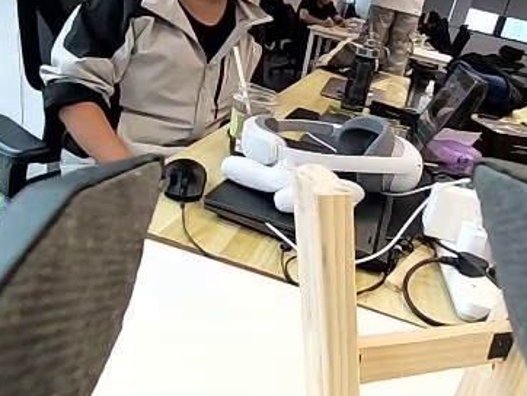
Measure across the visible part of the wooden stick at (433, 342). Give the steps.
Actual span ≈ 2.6 cm
Edge pixels: (431, 327), (437, 371)
Span in the image = √((437 - 431)² + (371 - 327)²) = 44 px
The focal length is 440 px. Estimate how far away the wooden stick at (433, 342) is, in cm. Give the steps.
Distance from the camera = focal length × actual span / span in the image = 440 × 2.6 / 44 = 26.0 cm
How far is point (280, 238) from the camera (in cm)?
56.5
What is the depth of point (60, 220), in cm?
6.3
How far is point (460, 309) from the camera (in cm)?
51.6
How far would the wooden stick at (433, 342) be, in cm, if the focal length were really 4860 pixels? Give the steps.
Distance from the camera = focal length × actual span / span in the image = 4860 × 2.6 / 44 = 287.2 cm
